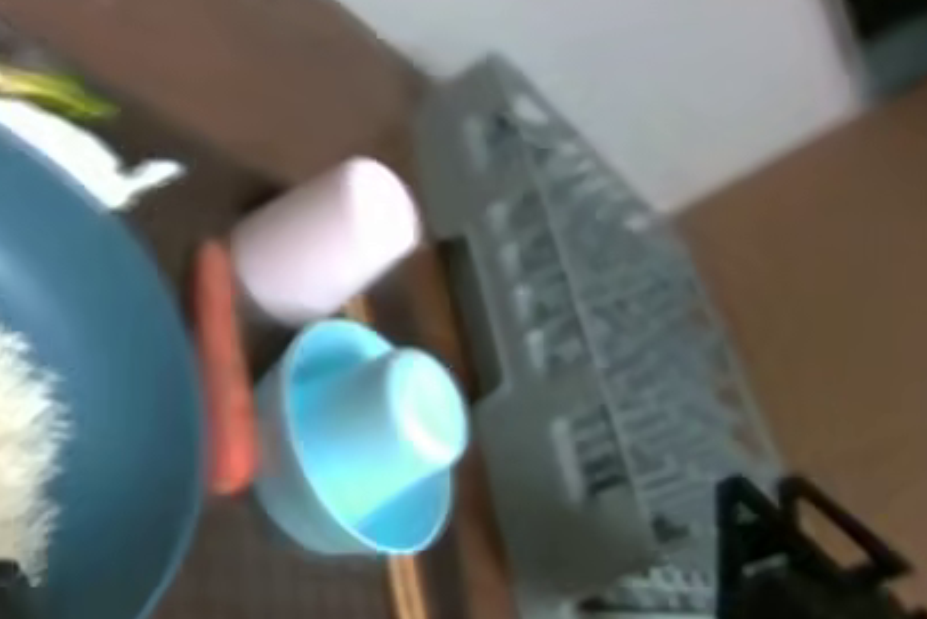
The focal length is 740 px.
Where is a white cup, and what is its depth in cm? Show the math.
Location: (334, 234)
Endpoints: (246, 292), (407, 191)
Apparent size = sqrt((407 - 246)**2 + (292 - 191)**2) = 190 px
Real size ~ 10.3 cm
Distance = focal length * real size / apparent size = 740 * 10.3 / 190 = 40.1 cm
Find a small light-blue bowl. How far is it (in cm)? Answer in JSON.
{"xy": [302, 467], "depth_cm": 31.2}
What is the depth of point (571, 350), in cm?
52.1
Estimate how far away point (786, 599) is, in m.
0.087
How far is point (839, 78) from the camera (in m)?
0.927
